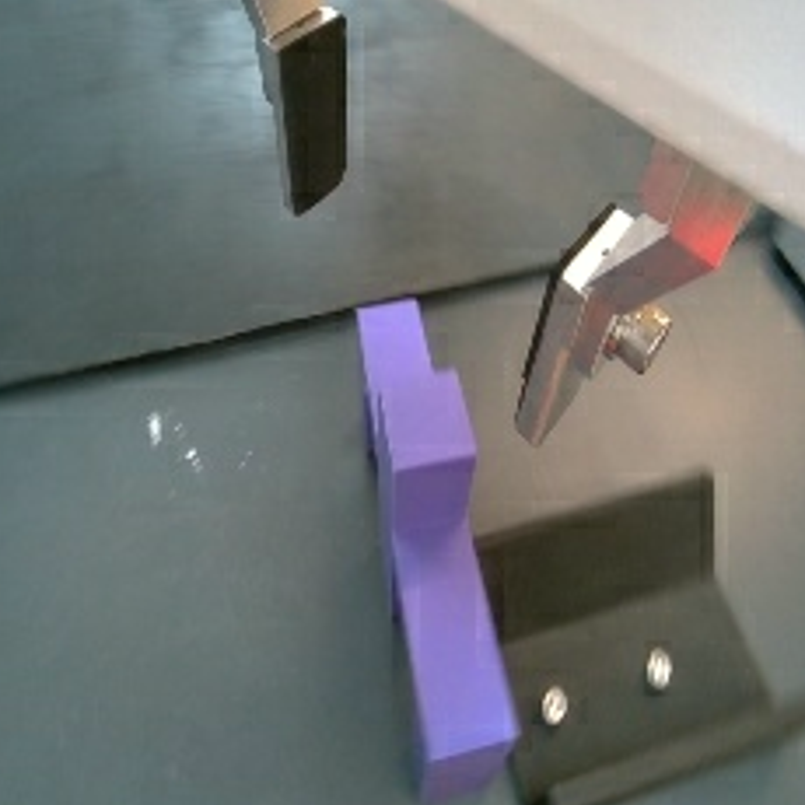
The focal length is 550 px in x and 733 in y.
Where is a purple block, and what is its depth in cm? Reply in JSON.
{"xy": [421, 428], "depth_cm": 19.7}
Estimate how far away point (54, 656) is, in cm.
26.0
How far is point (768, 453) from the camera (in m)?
0.309
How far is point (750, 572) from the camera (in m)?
0.277
